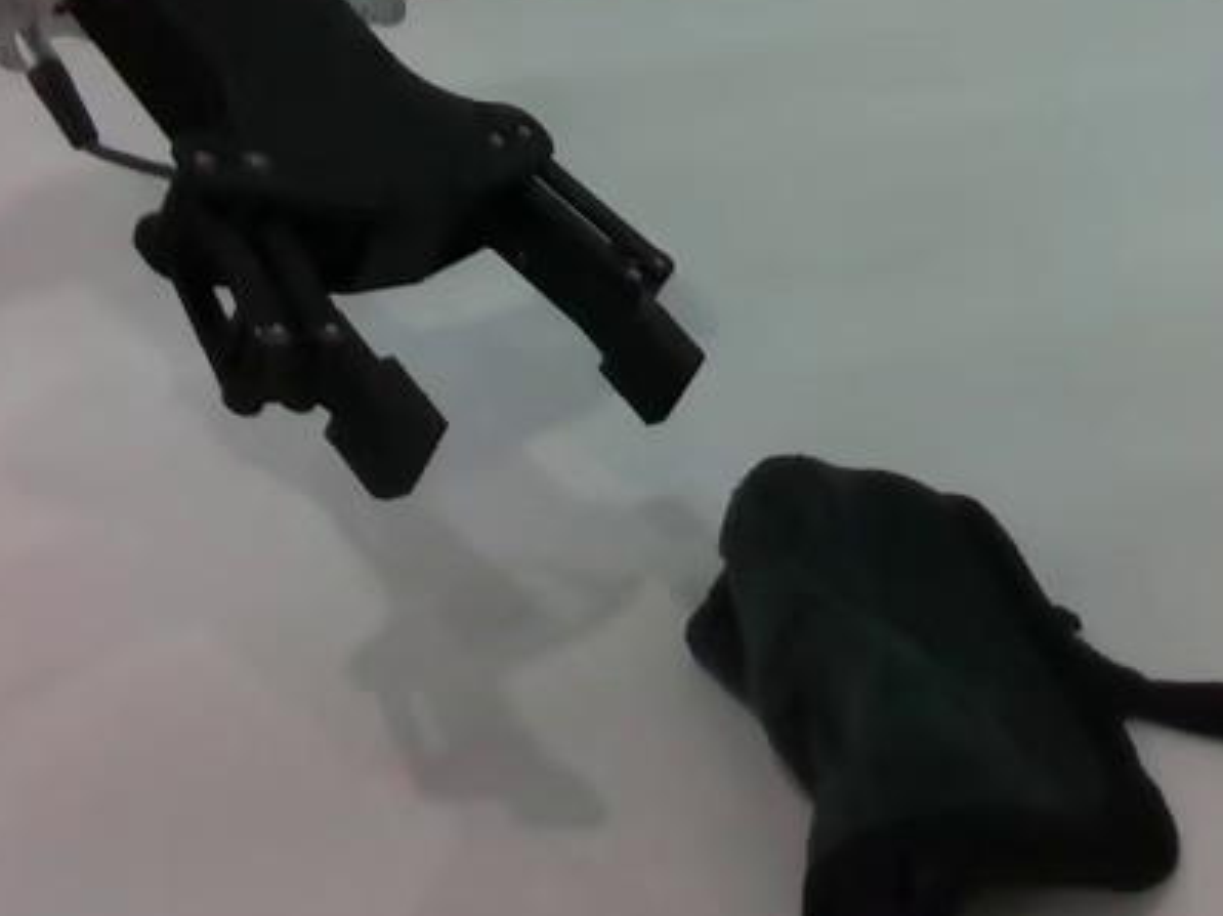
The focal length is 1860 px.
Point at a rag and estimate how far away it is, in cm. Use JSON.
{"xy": [941, 723], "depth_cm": 34.5}
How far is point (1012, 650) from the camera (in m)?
0.37
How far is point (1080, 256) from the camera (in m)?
0.57
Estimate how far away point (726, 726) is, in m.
0.39
